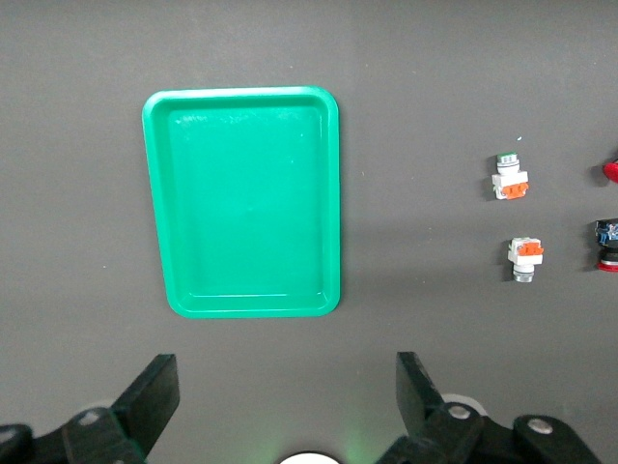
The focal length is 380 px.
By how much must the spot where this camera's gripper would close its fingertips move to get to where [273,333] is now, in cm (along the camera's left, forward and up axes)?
(5.2, 45.0, -9.8)

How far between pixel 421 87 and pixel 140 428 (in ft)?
1.69

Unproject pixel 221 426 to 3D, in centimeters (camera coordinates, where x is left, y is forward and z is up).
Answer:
(16.2, 66.5, -34.1)

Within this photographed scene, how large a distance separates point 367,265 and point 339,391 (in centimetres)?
23.3

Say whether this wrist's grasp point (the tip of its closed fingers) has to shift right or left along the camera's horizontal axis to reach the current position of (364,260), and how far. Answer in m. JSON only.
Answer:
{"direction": "right", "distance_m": 0.091}

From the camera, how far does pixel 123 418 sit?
113mm

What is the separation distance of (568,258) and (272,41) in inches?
21.43

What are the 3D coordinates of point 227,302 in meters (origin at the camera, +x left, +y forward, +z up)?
(0.132, 0.586, -0.103)

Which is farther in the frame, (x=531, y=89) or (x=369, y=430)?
(x=369, y=430)

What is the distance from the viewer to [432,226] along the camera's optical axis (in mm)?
564

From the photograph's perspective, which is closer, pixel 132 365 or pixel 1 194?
pixel 1 194

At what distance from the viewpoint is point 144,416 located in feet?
0.40

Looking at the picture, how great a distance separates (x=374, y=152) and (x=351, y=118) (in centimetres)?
5.7

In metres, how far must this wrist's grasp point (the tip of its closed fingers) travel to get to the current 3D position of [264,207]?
0.41

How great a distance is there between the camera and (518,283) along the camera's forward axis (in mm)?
588

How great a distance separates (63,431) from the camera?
10.1 centimetres

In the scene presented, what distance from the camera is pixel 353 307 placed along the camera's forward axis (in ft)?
1.97

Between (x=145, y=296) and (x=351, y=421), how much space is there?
41.4 cm

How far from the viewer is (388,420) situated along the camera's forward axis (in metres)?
0.66

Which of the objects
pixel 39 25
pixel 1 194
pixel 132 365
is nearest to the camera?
pixel 39 25

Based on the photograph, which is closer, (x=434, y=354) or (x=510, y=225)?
(x=510, y=225)

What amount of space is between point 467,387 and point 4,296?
78.3 centimetres

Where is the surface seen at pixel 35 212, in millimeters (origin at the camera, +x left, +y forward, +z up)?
(419, 562, 36)

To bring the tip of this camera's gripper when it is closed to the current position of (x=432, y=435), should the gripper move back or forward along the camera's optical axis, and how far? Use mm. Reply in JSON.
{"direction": "back", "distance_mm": 70}

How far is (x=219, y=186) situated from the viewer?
0.55m

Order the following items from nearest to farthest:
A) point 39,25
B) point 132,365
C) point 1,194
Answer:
point 39,25 < point 1,194 < point 132,365

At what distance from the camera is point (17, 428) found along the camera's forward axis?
0.10 meters
